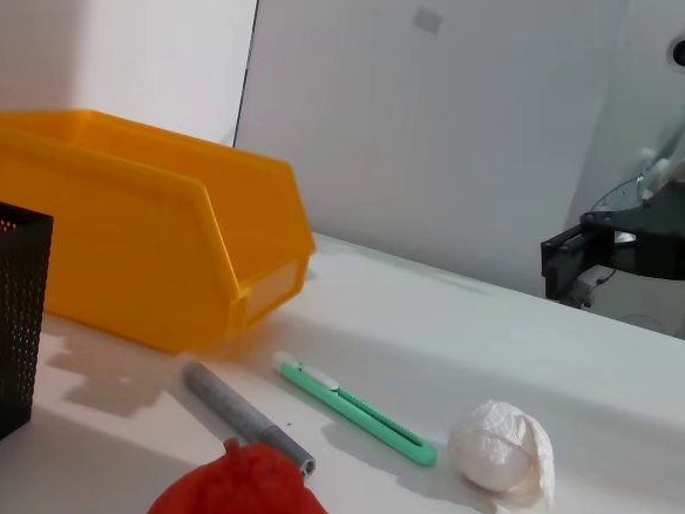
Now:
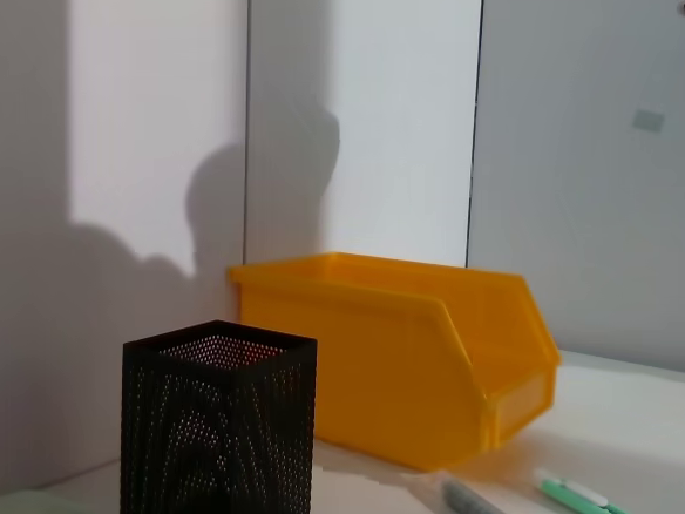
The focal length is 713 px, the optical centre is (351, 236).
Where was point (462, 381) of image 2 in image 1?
[216, 268]
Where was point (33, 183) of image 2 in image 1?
out of view
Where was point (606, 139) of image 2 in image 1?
[387, 32]
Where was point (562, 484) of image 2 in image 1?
[299, 367]
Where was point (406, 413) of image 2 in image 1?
[153, 295]
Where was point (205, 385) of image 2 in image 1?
out of view
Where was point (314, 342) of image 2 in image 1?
[51, 219]
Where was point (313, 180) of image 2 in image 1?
[68, 23]
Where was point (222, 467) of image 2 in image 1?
out of view
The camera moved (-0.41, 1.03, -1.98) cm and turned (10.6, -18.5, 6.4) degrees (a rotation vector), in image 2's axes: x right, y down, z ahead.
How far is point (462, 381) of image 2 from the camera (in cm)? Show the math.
Same point in image 1: (216, 268)
Lens distortion: small
Corrected for the turn = (216, 268) rotated by (-10.6, 18.5, -6.4) degrees = (460, 405)
Parallax in y = 405 - 381 = 24 px
Pixels from centre = 405 - 236 = 169 px
Depth = (focal length * move down - pixels from centre * move ahead) / parallax = (713 * 1.03 - 169 * (-1.98)) / 24 = (734.39 - (-334.62)) / 24 = 1069.01 / 24 = 44.5 cm
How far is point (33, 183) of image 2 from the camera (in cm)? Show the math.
Same point in image 1: out of view, so can't triangulate
Depth by eye ≈ 40.8 cm
